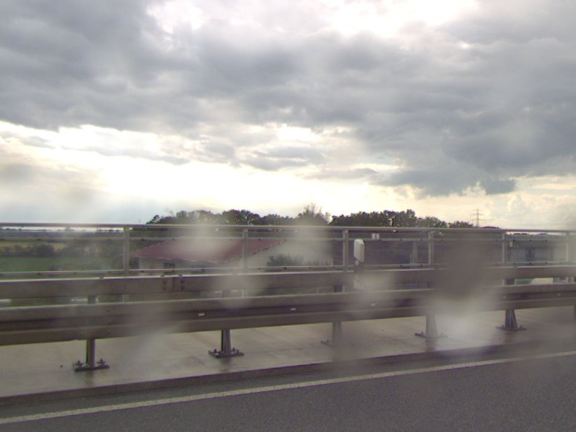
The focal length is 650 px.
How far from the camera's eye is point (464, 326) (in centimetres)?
813

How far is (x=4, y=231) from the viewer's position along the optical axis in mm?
9117

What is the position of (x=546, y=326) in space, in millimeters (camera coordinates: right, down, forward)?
(3475, 1426, 8287)

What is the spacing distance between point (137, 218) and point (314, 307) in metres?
3.75

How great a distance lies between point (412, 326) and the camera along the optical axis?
7851 mm

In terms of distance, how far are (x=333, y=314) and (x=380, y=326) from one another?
3.58ft

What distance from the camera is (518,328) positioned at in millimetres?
8067

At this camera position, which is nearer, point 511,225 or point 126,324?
point 126,324

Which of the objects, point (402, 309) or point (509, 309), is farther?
point (509, 309)

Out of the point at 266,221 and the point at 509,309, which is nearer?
the point at 509,309

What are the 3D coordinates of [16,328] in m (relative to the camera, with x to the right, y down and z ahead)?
(-2.30, 0.93, 5.89)

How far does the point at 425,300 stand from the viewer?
7.67 metres

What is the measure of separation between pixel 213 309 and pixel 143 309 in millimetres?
698

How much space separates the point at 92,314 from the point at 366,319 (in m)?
3.98

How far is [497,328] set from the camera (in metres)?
8.12

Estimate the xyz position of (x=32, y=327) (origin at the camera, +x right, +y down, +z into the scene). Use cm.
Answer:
(-220, 94, 596)

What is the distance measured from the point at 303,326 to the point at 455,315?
2.38 meters

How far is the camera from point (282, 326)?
27.7 feet

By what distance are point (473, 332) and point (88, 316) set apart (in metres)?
4.42

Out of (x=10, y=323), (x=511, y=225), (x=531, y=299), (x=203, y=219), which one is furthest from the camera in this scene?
(x=511, y=225)

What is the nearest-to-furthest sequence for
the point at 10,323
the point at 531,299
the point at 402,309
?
the point at 10,323
the point at 402,309
the point at 531,299

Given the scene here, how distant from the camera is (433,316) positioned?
790 centimetres

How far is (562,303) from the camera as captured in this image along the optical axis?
33.8ft
